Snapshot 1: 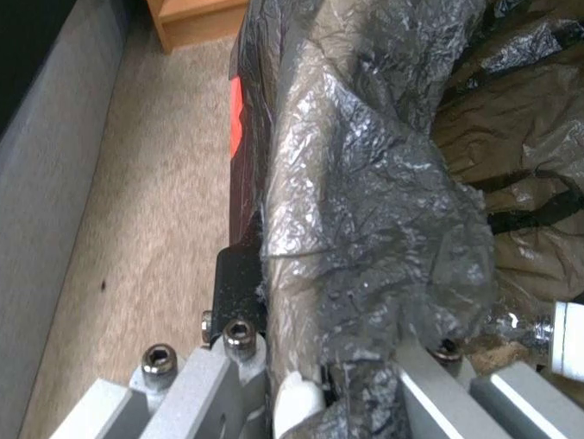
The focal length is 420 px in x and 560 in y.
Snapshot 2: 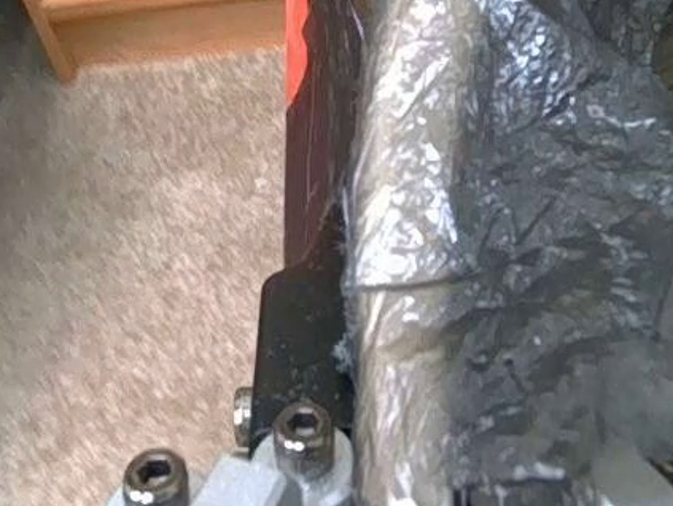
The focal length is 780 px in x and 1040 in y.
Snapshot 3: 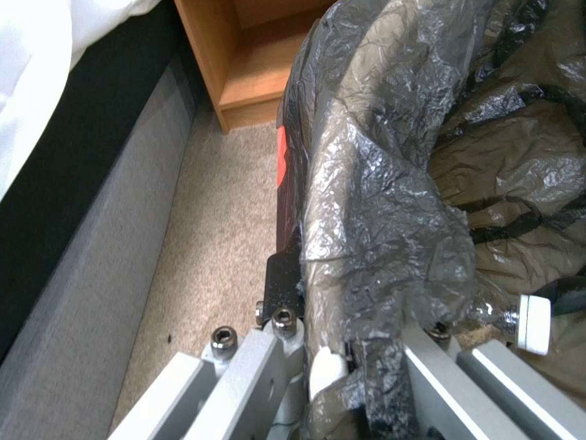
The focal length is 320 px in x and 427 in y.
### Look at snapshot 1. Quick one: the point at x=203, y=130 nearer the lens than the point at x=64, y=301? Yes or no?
No.

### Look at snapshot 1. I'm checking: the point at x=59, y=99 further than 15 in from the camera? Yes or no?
Yes.

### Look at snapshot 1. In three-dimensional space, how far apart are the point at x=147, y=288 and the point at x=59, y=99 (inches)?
Around 10.8 in, point to point.

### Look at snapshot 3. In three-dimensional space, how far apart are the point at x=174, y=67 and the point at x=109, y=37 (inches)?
Estimated: 11.3 in.

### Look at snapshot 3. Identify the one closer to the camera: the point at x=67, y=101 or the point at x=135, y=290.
The point at x=67, y=101, I think.

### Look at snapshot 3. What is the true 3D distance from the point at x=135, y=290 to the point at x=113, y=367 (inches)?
They're about 4.2 in apart.

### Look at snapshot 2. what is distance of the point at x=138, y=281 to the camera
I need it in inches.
The depth is 22.7 in.

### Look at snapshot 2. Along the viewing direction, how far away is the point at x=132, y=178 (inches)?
24.4 in or so.

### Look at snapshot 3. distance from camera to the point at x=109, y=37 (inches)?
Approximately 20.4 in.

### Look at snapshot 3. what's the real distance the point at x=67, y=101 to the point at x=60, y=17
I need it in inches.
roughly 4.8 in

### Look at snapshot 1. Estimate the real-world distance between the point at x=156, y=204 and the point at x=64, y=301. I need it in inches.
Around 7.0 in.

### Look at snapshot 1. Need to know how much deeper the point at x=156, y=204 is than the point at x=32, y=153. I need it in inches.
Roughly 4.4 in.

